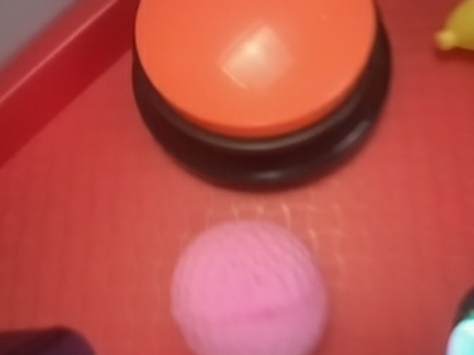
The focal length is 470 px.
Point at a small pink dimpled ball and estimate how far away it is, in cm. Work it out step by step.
Location: (250, 292)
Opposite edges: (184, 333), (316, 267)
Size in pixels = √((316 − 184)² + (333 − 267)²) = 148 px
True size ≈ 3.9 cm
Depth = focal length × true size ÷ size in pixels = 470 × 3.9 ÷ 148 = 12.4 cm
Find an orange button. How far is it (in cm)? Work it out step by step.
Location: (256, 21)
Opposite edges: (136, 31), (375, 31)
Size in pixels = 375 − 136 = 239 px
True size ≈ 7.0 cm
Depth = focal length × true size ÷ size in pixels = 470 × 7.0 ÷ 239 = 13.8 cm
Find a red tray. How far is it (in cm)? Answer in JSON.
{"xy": [43, 212], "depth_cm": 15.8}
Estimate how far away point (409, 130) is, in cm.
15.8
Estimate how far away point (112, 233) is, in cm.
15.5
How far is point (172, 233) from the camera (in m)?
0.154
